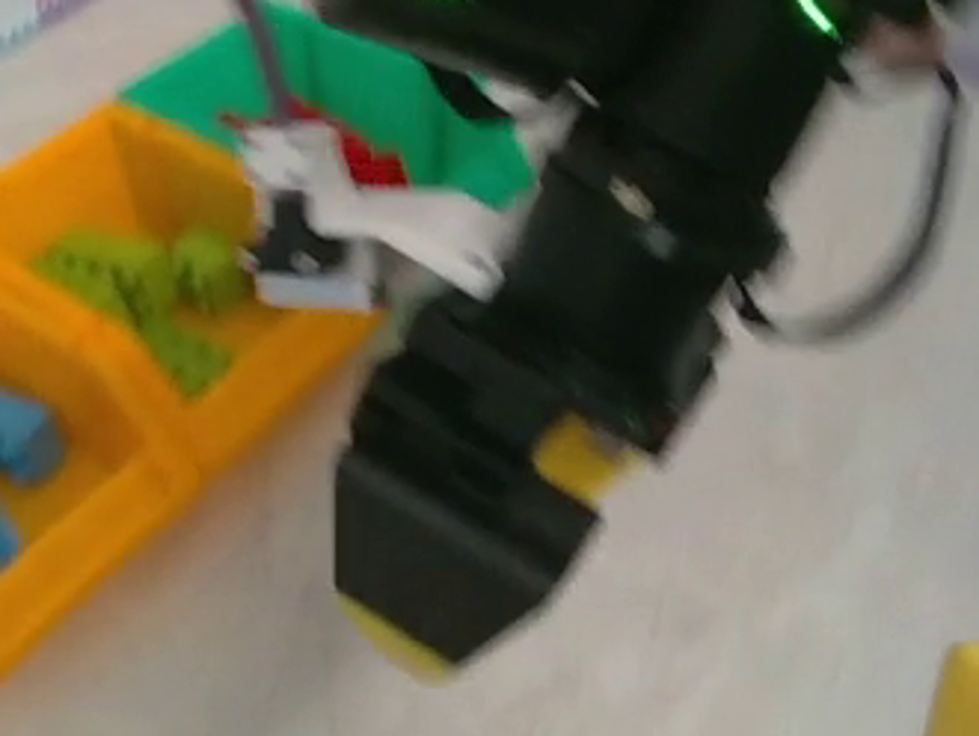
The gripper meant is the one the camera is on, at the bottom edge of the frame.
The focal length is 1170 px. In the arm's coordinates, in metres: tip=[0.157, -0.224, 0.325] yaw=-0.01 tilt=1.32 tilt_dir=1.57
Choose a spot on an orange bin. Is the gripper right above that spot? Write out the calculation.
Orange bin: at (250, 396)
Going straight down, the gripper lands: below the picture
Offset right in the picture ≈ -0.079 m
Offset up in the picture ≈ 0.288 m
Picture right, in the arm's axes = (cos(yaw), sin(yaw)) = (cos(-0.01), sin(-0.01)) = (1.000, -0.010)
Picture up, in the arm's axes = (-sin(yaw), cos(yaw)) = (0.010, 1.000)
Move = offset right × picture right + offset up × picture up = -0.079 × (1.000, -0.010) + 0.288 × (0.010, 1.000) = (-0.076, 0.289) m
New position = tip + move = (0.157, -0.224) + (-0.076, 0.289) = (0.081, 0.065) m
Distance to move = √((-0.076)² + 0.289²) = 0.299 m
Lined up (within 0.02 m)? 0.299 ≥ 0.02, so no
